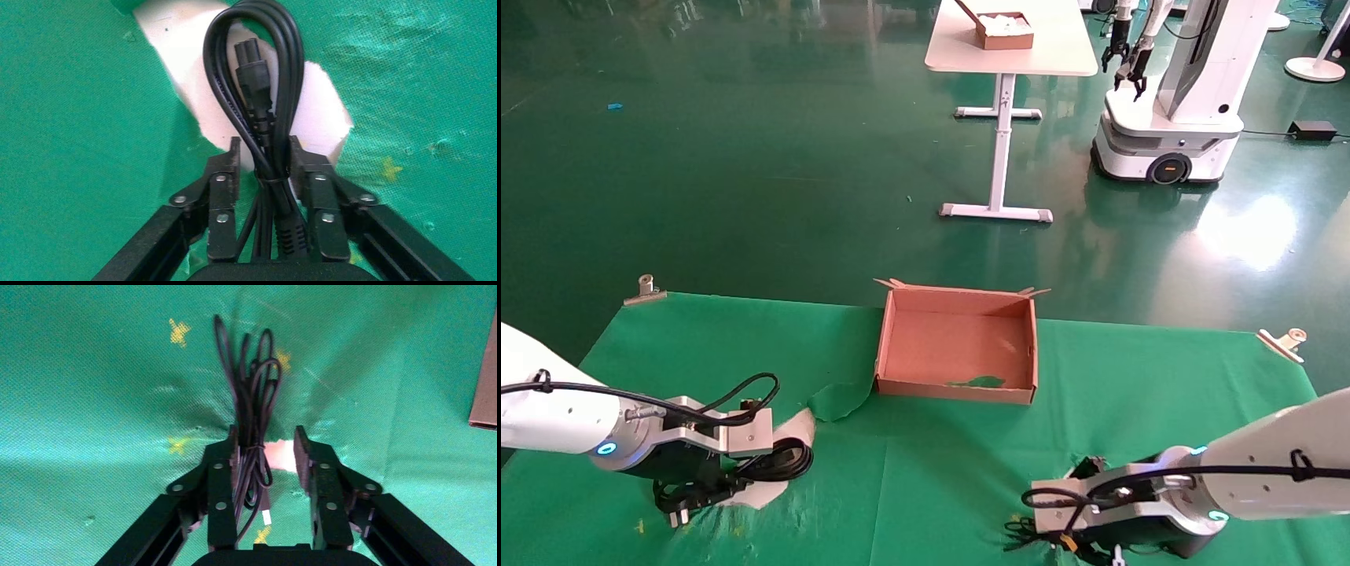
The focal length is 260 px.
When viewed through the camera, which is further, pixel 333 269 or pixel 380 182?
pixel 380 182

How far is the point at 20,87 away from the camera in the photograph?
0.690ft

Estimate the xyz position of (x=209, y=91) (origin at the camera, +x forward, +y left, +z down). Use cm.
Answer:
(17.6, 2.7, -3.6)

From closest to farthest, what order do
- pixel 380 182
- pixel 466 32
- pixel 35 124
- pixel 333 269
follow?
pixel 333 269, pixel 466 32, pixel 380 182, pixel 35 124

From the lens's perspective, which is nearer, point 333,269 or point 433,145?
point 333,269

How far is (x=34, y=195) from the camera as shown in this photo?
0.808 ft

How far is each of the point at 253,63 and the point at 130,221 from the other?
0.18 meters

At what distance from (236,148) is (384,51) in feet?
0.34

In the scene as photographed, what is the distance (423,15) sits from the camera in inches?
5.37

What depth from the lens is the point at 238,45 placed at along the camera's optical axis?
149mm

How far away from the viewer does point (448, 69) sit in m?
0.14

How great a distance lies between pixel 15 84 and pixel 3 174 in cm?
9.7

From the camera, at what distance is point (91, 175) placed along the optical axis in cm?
22.2

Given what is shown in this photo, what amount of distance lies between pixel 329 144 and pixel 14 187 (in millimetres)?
298

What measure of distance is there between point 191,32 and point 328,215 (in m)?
0.14

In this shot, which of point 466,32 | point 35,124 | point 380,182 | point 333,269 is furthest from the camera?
point 35,124

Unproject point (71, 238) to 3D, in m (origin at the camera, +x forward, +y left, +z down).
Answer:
(0.253, 0.179, 0.096)

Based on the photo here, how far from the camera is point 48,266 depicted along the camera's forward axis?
0.28 metres

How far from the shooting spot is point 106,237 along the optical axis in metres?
0.24

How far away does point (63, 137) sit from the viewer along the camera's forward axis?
216 mm

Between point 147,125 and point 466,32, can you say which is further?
point 147,125

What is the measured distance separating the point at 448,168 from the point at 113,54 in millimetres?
238

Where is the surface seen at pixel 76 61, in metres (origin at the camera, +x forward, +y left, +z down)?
(0.191, 0.131, -0.063)
